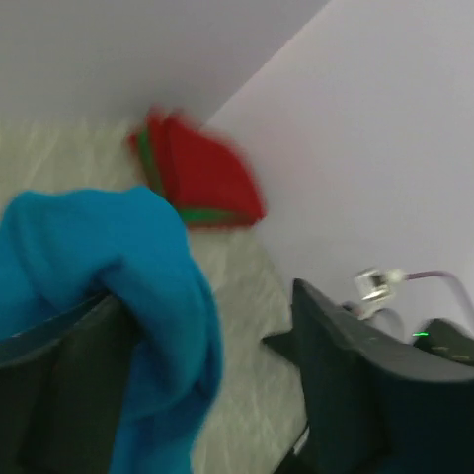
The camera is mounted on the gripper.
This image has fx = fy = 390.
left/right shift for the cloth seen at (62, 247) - 0.048 m left
